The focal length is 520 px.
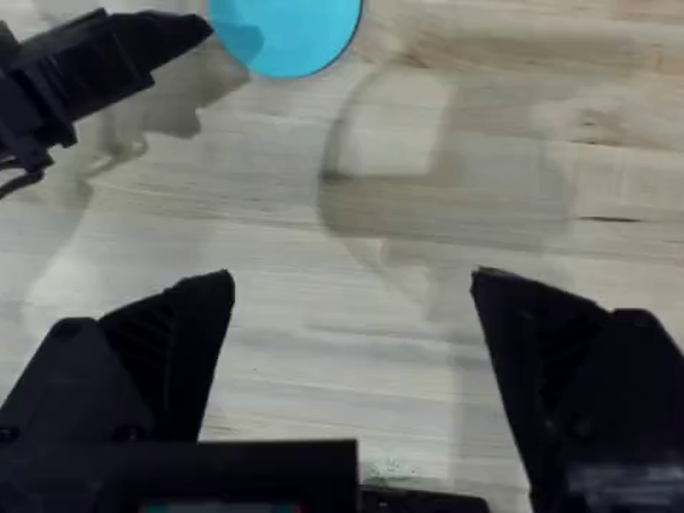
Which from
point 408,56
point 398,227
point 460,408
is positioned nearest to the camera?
point 408,56

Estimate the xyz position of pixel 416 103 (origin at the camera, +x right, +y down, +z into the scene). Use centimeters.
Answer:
(5.9, -12.0, 40.5)

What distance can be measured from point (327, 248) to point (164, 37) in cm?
21.1

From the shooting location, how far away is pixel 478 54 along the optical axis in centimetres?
39.3

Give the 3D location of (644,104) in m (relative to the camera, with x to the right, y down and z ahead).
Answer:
(0.232, -0.116, 0.393)

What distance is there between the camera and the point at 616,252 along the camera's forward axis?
1.392ft

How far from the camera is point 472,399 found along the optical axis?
18.45 inches

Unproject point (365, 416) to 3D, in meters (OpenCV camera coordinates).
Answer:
(0.022, 0.147, 0.481)

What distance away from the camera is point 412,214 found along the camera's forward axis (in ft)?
1.405

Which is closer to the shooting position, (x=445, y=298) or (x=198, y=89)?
(x=198, y=89)

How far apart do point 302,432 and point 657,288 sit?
1.097 feet

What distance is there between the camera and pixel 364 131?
16.30 inches

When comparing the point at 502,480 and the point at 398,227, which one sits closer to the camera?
the point at 398,227

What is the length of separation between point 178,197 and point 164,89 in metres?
0.087

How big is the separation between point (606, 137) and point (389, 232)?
0.184 meters

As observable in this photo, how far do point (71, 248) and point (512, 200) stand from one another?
377mm

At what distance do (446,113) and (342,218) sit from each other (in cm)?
11.8

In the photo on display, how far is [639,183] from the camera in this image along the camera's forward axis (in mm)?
408

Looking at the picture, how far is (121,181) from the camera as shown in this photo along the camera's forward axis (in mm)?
439

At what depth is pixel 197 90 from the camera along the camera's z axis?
16.34 inches

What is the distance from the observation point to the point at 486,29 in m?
0.388

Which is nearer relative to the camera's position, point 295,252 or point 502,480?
point 295,252

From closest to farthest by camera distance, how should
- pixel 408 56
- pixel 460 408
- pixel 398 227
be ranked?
pixel 408 56 < pixel 398 227 < pixel 460 408
